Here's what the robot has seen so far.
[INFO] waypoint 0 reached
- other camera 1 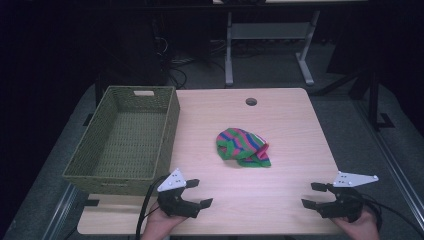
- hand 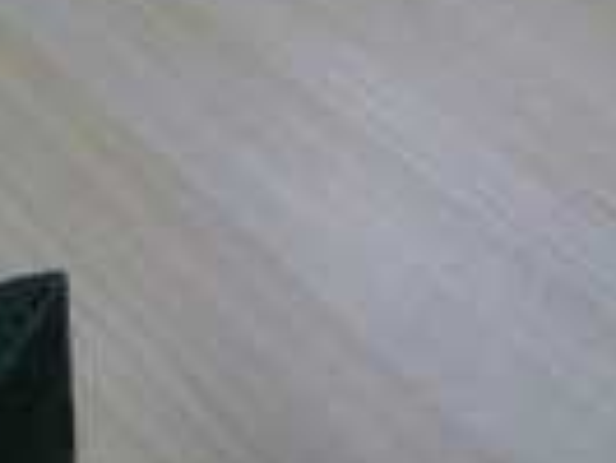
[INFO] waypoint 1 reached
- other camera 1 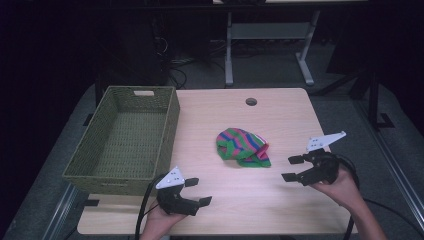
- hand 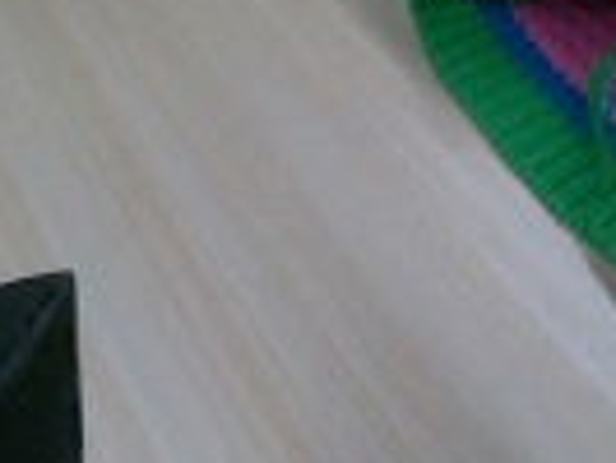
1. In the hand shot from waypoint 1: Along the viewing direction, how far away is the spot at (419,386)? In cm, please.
~20.3 cm
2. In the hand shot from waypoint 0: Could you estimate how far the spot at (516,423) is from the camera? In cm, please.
~13.9 cm
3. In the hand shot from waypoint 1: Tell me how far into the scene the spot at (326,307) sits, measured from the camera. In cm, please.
~21.7 cm
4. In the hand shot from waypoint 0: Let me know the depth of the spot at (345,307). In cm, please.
~15.6 cm
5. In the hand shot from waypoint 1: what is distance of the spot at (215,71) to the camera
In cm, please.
~26.1 cm
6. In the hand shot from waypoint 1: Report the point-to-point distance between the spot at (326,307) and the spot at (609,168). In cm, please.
~6.5 cm
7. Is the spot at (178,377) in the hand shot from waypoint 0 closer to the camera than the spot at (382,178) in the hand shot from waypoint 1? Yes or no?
yes
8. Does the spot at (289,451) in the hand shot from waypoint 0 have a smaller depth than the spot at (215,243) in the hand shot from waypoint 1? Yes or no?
yes
